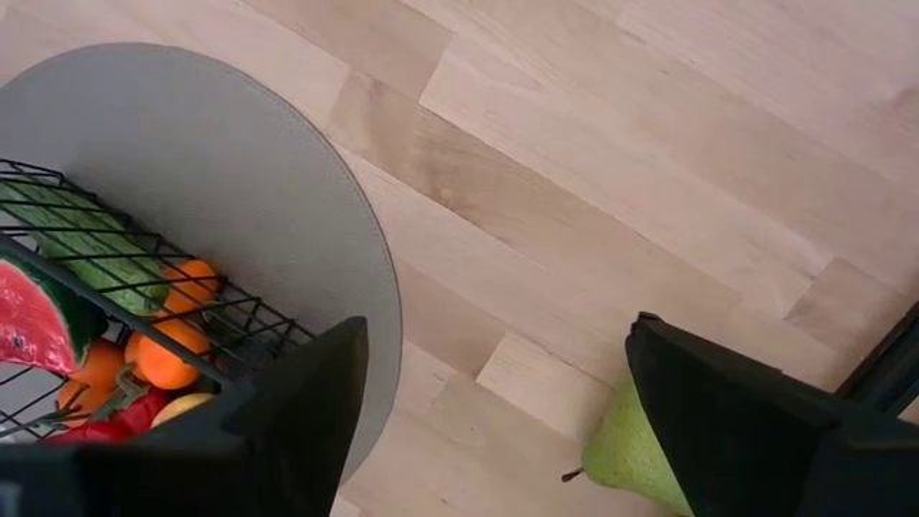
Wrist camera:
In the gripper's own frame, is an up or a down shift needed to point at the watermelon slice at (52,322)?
The gripper should go down.
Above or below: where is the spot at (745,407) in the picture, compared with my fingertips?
The spot at (745,407) appears below the fingertips in the picture.
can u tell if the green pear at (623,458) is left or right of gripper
It's right for the green pear at (623,458).
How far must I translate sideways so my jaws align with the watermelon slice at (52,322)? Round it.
I'd say 25 cm to the left.
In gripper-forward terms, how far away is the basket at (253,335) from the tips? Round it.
I'd say 18 cm.
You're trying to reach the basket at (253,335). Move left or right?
That's left.
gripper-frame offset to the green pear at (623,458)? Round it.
The gripper should go 8 cm to the right, 14 cm down and 10 cm forward.
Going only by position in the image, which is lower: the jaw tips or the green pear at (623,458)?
In the image, the green pear at (623,458) appears lower than the jaw tips.
